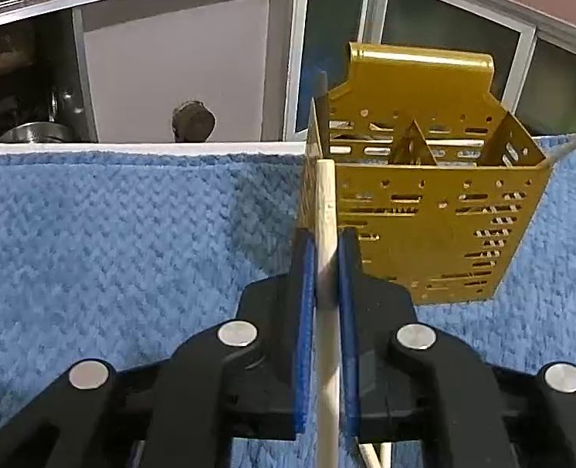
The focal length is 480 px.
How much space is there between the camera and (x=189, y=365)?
7.8 centimetres

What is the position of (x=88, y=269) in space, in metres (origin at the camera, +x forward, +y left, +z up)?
(0.346, 0.153, -0.033)

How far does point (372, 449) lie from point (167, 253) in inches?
8.23

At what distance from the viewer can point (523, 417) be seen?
6.9 cm

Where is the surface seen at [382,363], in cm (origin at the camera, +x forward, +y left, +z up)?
(8.0, -1.6, -2.3)

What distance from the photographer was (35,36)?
89.4 centimetres

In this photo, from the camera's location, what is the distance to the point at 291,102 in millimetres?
1403

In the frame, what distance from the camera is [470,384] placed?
0.071 meters

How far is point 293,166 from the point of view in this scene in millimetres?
453

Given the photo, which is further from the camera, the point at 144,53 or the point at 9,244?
the point at 144,53

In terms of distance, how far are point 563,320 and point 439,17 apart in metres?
1.106

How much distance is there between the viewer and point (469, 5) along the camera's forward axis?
1.077 meters

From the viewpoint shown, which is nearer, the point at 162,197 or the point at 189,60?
the point at 162,197

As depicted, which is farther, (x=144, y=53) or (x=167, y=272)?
(x=144, y=53)

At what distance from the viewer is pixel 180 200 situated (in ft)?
1.349

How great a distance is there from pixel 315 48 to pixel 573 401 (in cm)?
139.5

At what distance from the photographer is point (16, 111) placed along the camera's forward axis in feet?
4.042

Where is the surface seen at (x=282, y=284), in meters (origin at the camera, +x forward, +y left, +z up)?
(0.100, 0.001, -0.011)

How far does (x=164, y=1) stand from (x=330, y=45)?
1.906ft

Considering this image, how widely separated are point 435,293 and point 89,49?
2.980 ft

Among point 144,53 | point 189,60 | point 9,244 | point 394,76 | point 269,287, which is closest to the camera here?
point 269,287

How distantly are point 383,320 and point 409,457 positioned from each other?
21.8cm

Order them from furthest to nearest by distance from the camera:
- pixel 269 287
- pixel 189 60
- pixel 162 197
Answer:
pixel 189 60 > pixel 162 197 > pixel 269 287
